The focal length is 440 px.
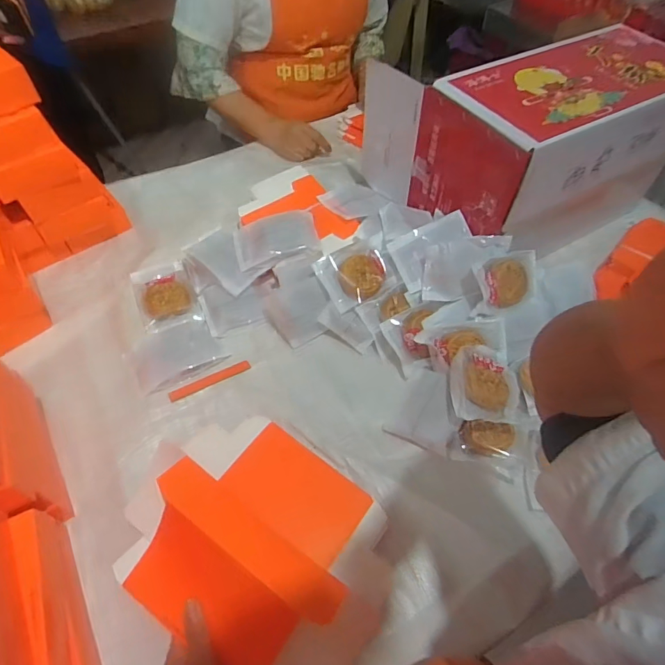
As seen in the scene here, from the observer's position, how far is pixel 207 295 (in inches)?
28.62

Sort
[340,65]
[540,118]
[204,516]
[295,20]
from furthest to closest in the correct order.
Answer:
[340,65], [295,20], [540,118], [204,516]

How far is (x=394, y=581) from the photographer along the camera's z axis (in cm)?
49.8

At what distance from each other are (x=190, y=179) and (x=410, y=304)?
0.529 metres

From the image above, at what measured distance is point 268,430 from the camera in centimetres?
59.0

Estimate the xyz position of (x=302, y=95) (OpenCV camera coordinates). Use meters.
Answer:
(-0.071, -0.559, 1.048)

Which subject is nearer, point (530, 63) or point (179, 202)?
point (530, 63)

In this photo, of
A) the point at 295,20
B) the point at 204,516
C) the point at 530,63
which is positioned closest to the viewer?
the point at 204,516

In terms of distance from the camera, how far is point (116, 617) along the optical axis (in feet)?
1.564

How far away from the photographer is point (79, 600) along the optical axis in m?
0.474

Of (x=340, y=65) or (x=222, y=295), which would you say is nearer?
(x=222, y=295)

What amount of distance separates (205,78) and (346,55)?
0.336 meters

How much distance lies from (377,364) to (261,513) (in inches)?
10.89

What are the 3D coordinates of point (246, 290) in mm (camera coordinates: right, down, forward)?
(-140, -69, 725)

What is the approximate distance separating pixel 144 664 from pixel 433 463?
0.378m

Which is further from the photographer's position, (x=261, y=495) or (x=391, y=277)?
(x=391, y=277)

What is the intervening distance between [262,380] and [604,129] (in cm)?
57.9

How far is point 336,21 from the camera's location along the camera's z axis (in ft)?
3.168

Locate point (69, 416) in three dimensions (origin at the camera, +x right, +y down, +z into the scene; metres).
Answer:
(-0.356, 0.114, 0.602)

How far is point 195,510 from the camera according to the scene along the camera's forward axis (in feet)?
1.450

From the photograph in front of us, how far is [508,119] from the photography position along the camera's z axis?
57.9 centimetres

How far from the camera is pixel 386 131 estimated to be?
755 millimetres

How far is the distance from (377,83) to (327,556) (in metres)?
0.685
